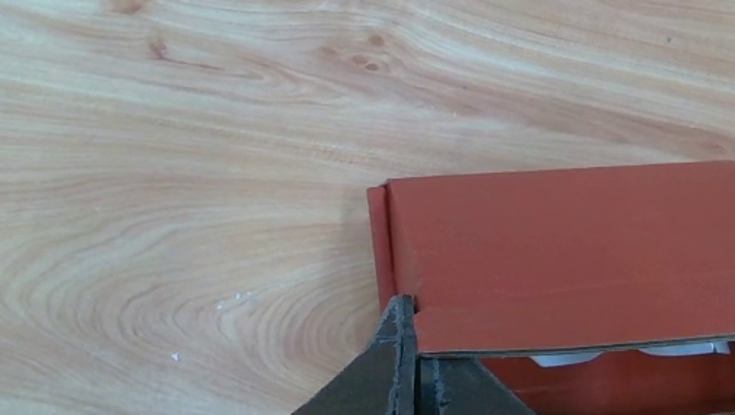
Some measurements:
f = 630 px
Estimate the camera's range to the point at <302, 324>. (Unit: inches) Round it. 8 in.
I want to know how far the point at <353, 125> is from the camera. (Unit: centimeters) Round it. 23 cm.
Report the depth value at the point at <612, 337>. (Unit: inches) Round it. 4 in.
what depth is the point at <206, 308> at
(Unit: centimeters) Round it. 21 cm.
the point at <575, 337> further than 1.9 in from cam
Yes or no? Yes.
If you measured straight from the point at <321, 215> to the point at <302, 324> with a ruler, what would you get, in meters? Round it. 0.04 m.
